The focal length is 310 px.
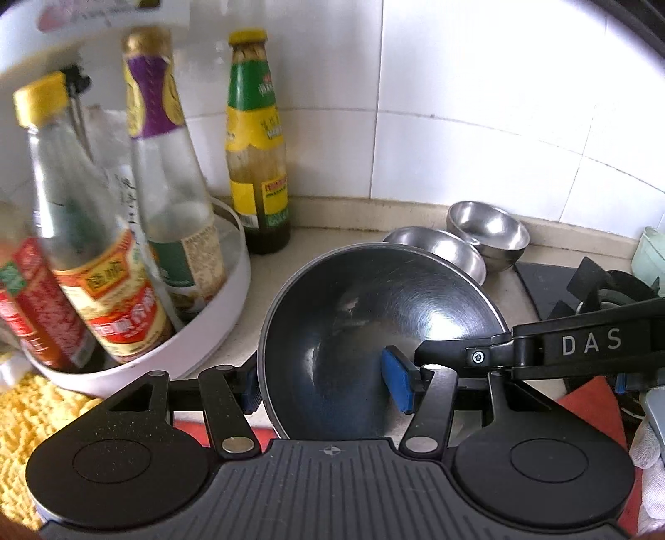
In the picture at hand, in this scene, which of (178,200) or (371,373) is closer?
(371,373)

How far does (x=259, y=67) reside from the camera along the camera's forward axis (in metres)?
0.250

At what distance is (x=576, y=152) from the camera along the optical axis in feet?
1.067

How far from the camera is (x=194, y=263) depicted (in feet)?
0.750

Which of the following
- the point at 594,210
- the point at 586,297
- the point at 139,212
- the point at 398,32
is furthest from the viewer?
the point at 594,210

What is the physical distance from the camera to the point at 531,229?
0.413m

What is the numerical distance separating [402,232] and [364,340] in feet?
0.685

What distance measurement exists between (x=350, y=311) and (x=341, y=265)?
0.026m

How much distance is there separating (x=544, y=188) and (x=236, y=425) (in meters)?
0.496

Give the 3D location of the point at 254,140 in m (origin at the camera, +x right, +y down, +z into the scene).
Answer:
(-0.079, -0.145, 0.288)

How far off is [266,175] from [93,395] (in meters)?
0.279

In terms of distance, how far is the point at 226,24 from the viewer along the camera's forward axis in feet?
0.854

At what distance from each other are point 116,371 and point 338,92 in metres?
0.369

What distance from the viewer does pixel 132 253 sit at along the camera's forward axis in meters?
0.173

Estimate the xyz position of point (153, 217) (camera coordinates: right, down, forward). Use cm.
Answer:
(-12.9, -4.7, 19.5)

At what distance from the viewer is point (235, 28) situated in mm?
265

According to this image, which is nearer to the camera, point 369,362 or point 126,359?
point 369,362

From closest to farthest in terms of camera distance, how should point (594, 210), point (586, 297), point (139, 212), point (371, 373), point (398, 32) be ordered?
point (371, 373), point (139, 212), point (398, 32), point (586, 297), point (594, 210)

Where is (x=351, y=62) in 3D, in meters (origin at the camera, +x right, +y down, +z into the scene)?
(0.023, -0.256, 0.297)

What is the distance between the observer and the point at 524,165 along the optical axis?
1.175ft

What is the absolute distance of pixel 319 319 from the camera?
15.2 cm

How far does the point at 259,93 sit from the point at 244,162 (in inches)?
3.00
